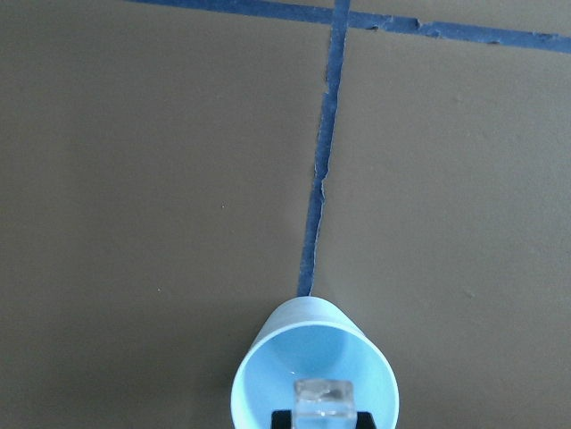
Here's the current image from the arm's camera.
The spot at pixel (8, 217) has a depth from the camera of 11 inches.
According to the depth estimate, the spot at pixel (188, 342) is 11 inches from the camera.
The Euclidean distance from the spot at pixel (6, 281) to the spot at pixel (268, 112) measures 8 inches.
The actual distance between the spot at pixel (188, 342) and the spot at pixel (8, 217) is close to 6 inches.
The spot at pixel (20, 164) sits 10 inches from the camera.
